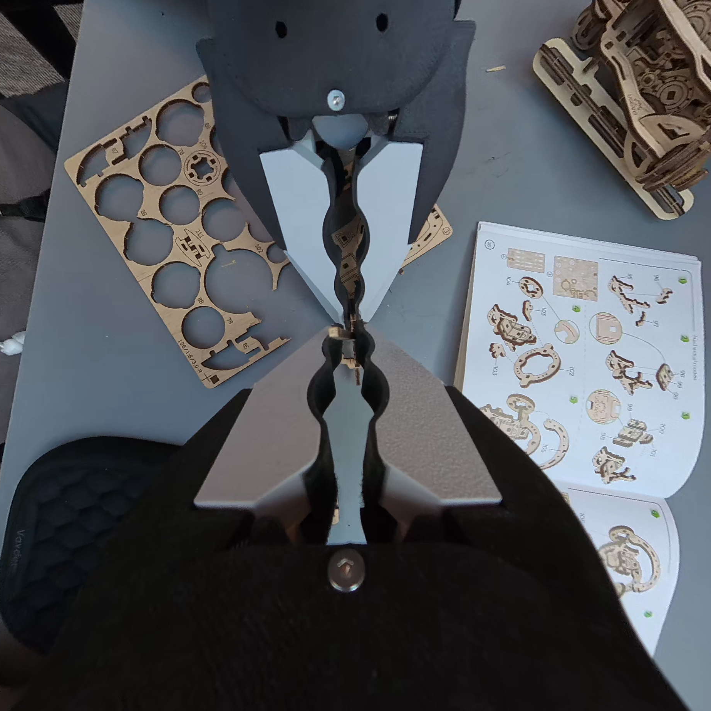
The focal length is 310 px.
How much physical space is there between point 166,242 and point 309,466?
190 mm

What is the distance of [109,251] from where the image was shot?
0.635 ft

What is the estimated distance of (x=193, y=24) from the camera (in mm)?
195

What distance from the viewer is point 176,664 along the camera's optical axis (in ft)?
0.13

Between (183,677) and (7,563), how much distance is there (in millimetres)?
233

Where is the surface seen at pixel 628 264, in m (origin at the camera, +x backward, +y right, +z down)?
(-0.197, 0.171, -0.057)

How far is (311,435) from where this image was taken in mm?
79

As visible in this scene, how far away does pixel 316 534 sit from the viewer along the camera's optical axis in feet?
0.61

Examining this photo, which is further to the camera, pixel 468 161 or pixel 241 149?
pixel 468 161

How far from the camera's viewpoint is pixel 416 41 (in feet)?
0.31

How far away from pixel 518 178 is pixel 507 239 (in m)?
0.04

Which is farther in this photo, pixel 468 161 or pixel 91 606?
pixel 468 161

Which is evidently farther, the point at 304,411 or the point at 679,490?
the point at 679,490

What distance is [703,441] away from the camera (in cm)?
19.8

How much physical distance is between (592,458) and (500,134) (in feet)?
0.68

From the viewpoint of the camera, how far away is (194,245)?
190mm

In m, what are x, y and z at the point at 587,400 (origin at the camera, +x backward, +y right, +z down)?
(-0.183, 0.135, 0.026)

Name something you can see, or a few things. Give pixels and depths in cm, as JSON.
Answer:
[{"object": "punched-out wooden sheet", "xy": [194, 240], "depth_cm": 19.0}, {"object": "black padded cushion", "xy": [82, 524], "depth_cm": 17.5}, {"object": "assembled wooden model", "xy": [642, 84], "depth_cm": 16.7}, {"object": "open instruction booklet", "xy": [582, 344], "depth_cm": 18.8}]
